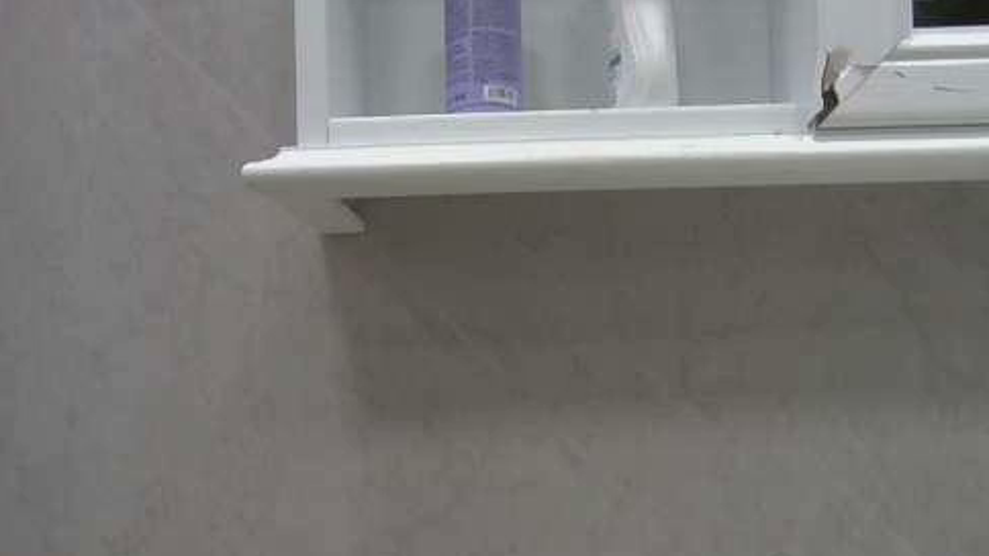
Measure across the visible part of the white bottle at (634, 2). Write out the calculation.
Actual size ≈ 3.6 cm
Edges: (608, 4), (671, 0)
Apparent size = √((671 - 608)² + (4 - 0)²) = 63 px
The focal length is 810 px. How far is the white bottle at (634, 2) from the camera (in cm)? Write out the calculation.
Distance from the camera = focal length × actual size / apparent size = 810 × 3.6 / 63 = 46.3 cm
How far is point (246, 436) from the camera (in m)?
0.538
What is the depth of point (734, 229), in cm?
52.4
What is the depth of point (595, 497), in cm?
52.9
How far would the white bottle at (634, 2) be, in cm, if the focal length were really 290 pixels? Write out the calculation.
Distance from the camera = focal length × actual size / apparent size = 290 × 3.6 / 63 = 16.6 cm
